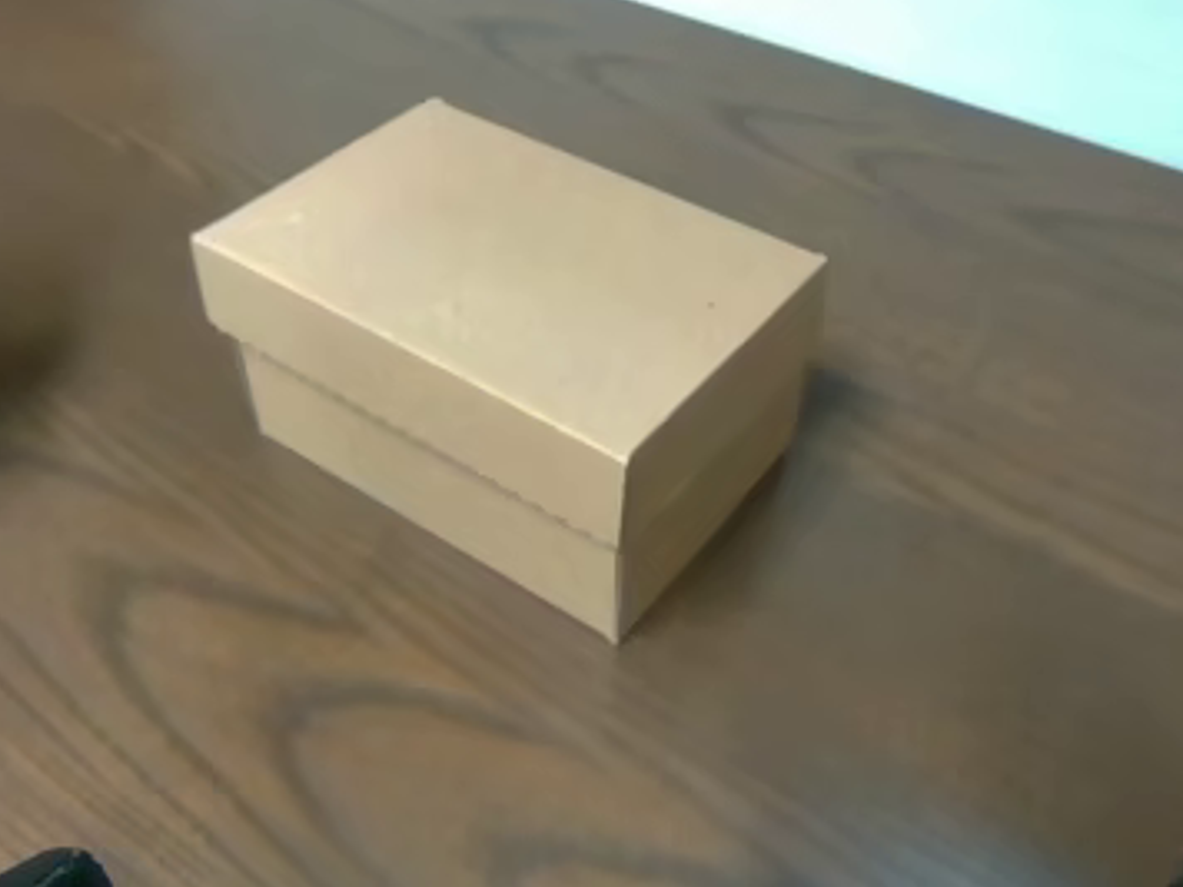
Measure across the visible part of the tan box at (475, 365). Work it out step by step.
Physical size: about 15.7 cm
Endpoints: (393, 505), (592, 168)
Size in pixels = sqrt((592 - 393)^2 + (505 - 168)^2) = 391 px
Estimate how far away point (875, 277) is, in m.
0.57
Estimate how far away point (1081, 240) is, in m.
0.59
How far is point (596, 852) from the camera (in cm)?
35.5
